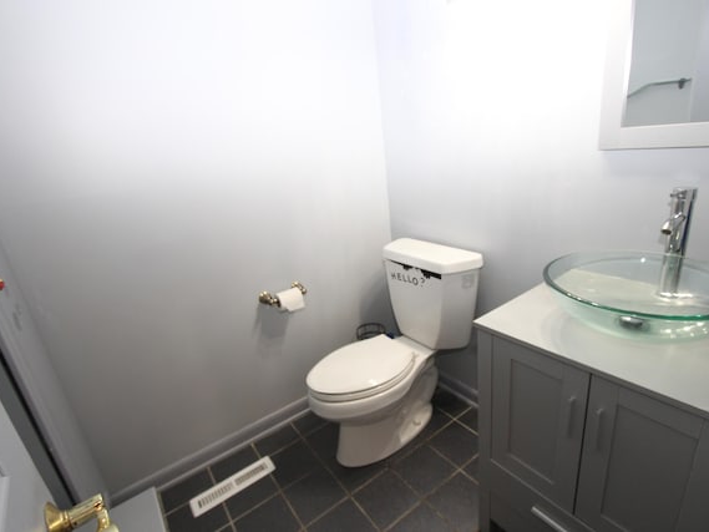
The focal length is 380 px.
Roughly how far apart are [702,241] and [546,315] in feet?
1.45

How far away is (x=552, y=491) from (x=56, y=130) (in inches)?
71.1

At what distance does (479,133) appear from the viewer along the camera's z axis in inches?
55.6

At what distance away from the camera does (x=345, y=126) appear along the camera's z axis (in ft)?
5.69

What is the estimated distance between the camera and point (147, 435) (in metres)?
1.59

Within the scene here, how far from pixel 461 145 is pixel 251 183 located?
0.87 metres

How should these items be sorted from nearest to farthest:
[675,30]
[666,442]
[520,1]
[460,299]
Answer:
[666,442] → [675,30] → [520,1] → [460,299]

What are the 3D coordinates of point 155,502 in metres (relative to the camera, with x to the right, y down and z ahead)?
(-0.76, 0.90, 1.48)

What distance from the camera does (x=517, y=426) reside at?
107 centimetres

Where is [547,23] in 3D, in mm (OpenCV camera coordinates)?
(584, -733, 1118)

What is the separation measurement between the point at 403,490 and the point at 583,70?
1.60 m

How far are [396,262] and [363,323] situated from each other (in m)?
0.54

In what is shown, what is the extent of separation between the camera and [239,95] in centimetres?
148

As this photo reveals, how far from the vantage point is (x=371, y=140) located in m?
1.83

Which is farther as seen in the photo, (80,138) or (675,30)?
(80,138)

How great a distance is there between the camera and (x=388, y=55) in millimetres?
1681

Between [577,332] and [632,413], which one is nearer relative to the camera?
[632,413]

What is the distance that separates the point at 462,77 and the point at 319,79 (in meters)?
0.60

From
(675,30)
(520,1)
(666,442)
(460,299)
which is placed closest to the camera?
(666,442)

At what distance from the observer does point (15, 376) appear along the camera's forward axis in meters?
1.01

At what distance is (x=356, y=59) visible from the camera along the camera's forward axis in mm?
1692

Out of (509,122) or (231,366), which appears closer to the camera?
(509,122)

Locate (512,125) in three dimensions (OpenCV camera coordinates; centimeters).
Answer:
(55, -49, 130)
